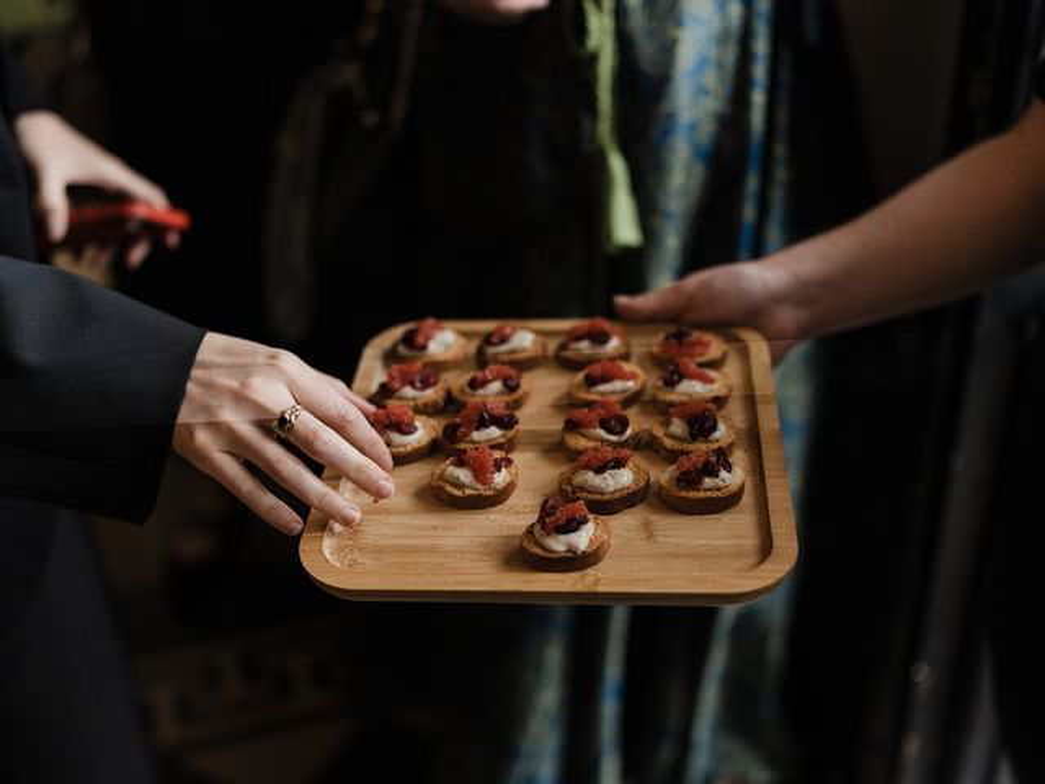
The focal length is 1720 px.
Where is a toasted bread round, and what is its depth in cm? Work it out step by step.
Location: (565, 557)
Endpoints: (523, 556), (608, 546)
Apparent size = sqrt((608 - 523)^2 + (556 - 546)^2) = 86 px
Real size: about 5.1 cm
Depth = focal length * real size / apparent size = 1720 * 5.1 / 86 = 102.0 cm
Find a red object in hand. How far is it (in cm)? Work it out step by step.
Location: (121, 222)
Endpoints: (48, 244), (190, 218)
Apparent size = sqrt((190 - 48)^2 + (244 - 218)^2) = 144 px
Real size: about 10.9 cm
Depth = focal length * real size / apparent size = 1720 * 10.9 / 144 = 130.2 cm
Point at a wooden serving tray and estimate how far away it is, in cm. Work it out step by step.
Location: (639, 534)
Endpoints: (301, 539), (786, 481)
Apparent size = sqrt((786 - 301)^2 + (539 - 481)^2) = 488 px
Real size: about 29.8 cm
Depth = focal length * real size / apparent size = 1720 * 29.8 / 488 = 105.0 cm
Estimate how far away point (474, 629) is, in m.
1.497
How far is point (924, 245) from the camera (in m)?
1.168
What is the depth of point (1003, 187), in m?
1.127
